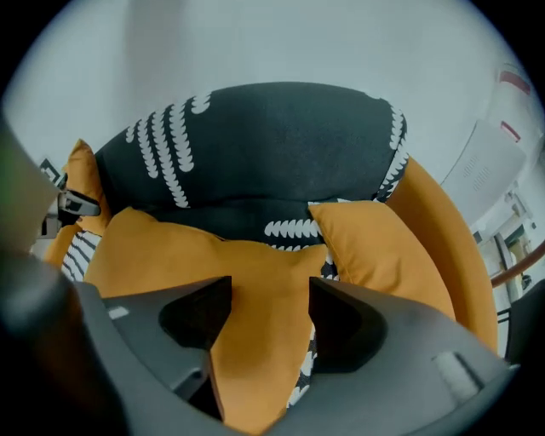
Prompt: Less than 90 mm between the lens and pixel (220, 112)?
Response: No

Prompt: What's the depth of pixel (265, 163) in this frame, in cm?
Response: 27.4 cm

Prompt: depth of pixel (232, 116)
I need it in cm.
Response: 22.0 cm

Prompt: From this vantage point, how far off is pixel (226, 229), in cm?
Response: 29.5 cm

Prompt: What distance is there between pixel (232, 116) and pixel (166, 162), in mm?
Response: 210 mm

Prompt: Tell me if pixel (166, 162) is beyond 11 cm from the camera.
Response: Yes

